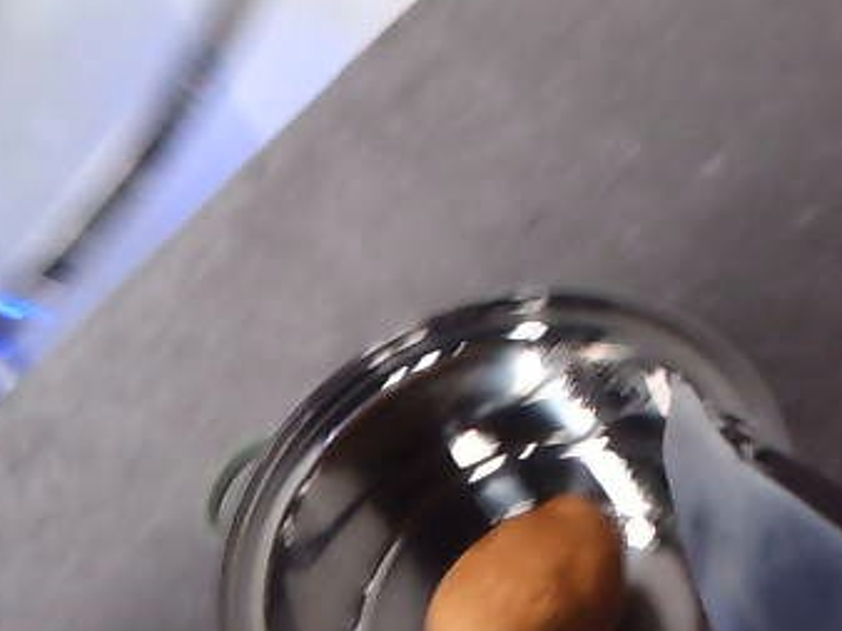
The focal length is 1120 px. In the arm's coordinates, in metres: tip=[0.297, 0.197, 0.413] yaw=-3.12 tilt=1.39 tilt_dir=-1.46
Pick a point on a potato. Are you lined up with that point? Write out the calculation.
Potato: at (531, 592)
Where the gripper would land if lowered vertically: below the image
Offset right in the image ≈ -0.025 m
Offset up in the image ≈ 0.197 m
Image right, in the arm's axes = (cos(yaw), sin(yaw)) = (cos(-3.12), sin(-3.12)) = (-1.000, -0.022)
Image up, in the arm's axes = (-sin(yaw), cos(yaw)) = (0.022, -1.000)
Move = offset right * image right + offset up * image up = -0.025 * (-1.000, -0.022) + 0.197 * (0.022, -1.000) = (0.029, -0.196) m
New position = tip + move = (0.297, 0.197) + (0.029, -0.196) = (0.326, 0.001) m
Distance to move = sqrt(0.029^2 + (-0.196)^2) = 0.198 m
Lined up (within 0.02 m)? 0.198 >= 0.02, so no
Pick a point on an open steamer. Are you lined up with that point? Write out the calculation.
Open steamer: at (402, 500)
Where the gripper would land if lowered vertically: below the image
Offset right in the image ≈ -0.084 m
Offset up in the image ≈ 0.292 m
Image right, in the arm's axes = (cos(yaw), sin(yaw)) = (cos(-3.12), sin(-3.12)) = (-1.000, -0.022)
Image up, in the arm's axes = (-sin(yaw), cos(yaw)) = (0.022, -1.000)
Move = offset right * image right + offset up * image up = -0.084 * (-1.000, -0.022) + 0.292 * (0.022, -1.000) = (0.090, -0.290) m
New position = tip + move = (0.297, 0.197) + (0.090, -0.290) = (0.387, -0.093) m
Distance to move = sqrt(0.090^2 + (-0.290)^2) = 0.304 m
Lined up (within 0.02 m)? 0.304 >= 0.02, so no
